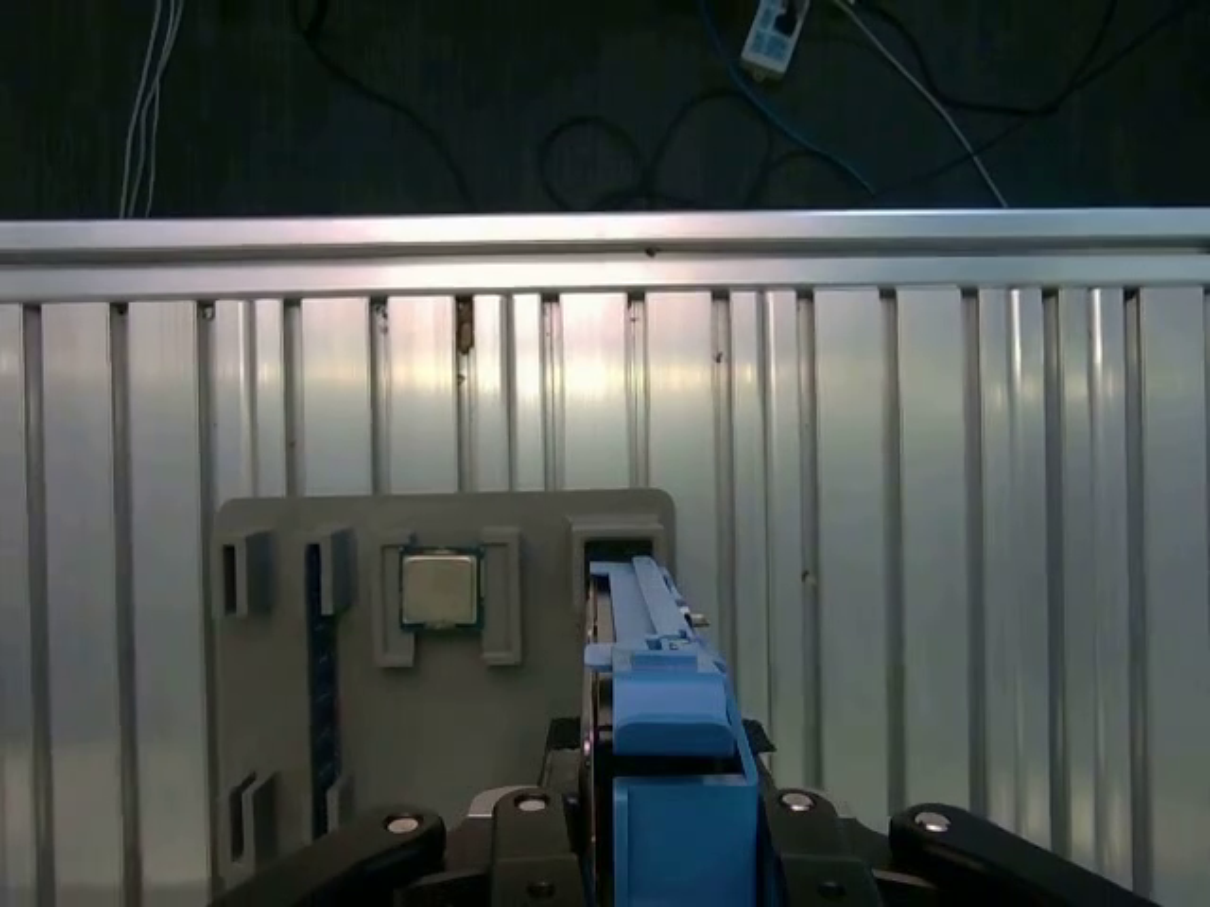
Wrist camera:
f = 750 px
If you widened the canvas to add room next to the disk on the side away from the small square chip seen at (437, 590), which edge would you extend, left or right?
right

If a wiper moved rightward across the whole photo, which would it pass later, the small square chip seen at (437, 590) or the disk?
the disk

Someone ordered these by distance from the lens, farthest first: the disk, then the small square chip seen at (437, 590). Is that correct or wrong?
wrong

